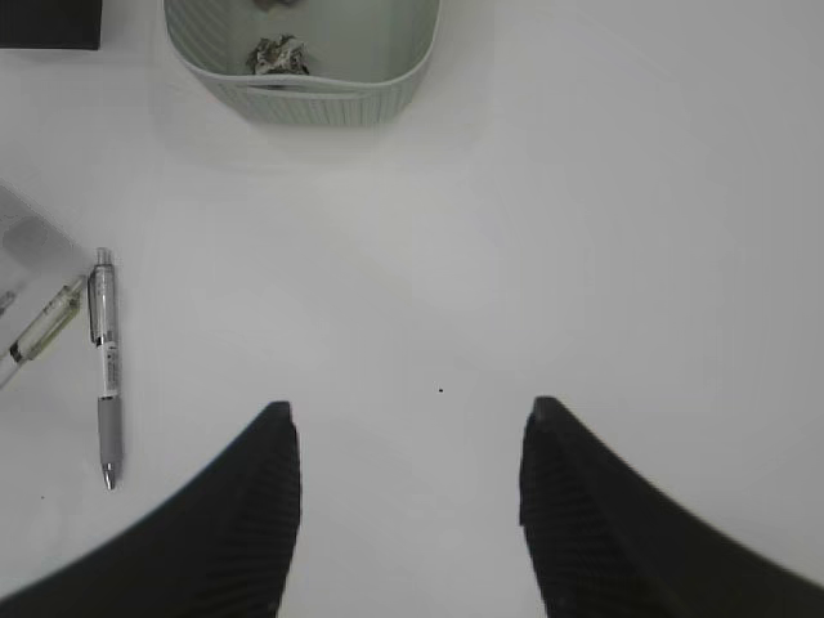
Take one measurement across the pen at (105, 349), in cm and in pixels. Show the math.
Real size ≈ 15.1 cm
Edges: (99, 249), (115, 485)
Apparent size = √((115 − 99)² + (485 − 249)²) = 237 px
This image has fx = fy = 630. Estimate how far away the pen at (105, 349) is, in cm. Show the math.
Distance = focal length × real size ÷ apparent size = 630 × 15.1 ÷ 237 = 40.1 cm
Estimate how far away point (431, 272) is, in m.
0.42
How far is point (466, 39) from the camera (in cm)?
44.4
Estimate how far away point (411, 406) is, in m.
0.41
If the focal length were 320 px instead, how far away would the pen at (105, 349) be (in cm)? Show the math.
Distance = focal length × real size ÷ apparent size = 320 × 15.1 ÷ 237 = 20.4 cm
